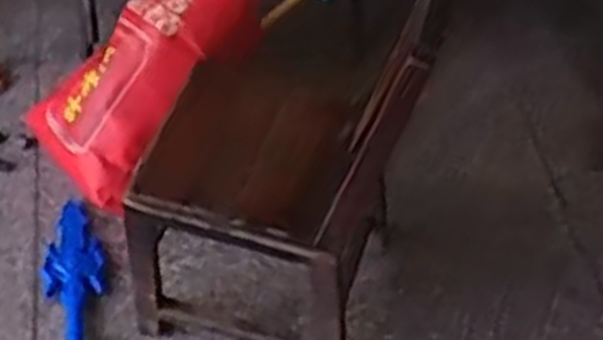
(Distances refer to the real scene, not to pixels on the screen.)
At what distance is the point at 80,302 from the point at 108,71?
1.193 feet

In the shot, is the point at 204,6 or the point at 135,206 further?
the point at 204,6

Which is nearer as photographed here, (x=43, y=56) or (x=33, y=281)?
(x=33, y=281)

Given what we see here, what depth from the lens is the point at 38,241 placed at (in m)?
1.727

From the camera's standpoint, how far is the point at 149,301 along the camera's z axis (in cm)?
155.0

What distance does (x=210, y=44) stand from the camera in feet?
5.428

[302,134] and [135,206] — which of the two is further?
[302,134]

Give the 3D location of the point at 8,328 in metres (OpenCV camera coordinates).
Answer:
(-0.441, 0.238, 1.606)

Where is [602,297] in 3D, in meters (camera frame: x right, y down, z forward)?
(0.499, 0.210, 1.745)

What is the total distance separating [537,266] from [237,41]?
62.2 centimetres

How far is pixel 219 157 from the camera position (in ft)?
5.269

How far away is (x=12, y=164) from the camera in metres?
1.843

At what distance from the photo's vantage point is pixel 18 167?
183.8cm

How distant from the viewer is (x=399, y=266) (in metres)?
1.715

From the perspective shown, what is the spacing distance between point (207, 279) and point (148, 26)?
0.412m

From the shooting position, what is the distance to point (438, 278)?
1700 millimetres

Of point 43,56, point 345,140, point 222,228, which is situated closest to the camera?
point 222,228

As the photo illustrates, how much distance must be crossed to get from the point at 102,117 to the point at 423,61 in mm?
709

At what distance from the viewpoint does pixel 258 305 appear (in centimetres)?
169.6

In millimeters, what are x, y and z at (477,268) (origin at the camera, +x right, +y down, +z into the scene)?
(293, 163, 1746)

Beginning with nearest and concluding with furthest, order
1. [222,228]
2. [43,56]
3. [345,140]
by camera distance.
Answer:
[222,228]
[345,140]
[43,56]

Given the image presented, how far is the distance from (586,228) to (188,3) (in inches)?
30.20

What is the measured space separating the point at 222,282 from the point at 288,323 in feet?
0.418
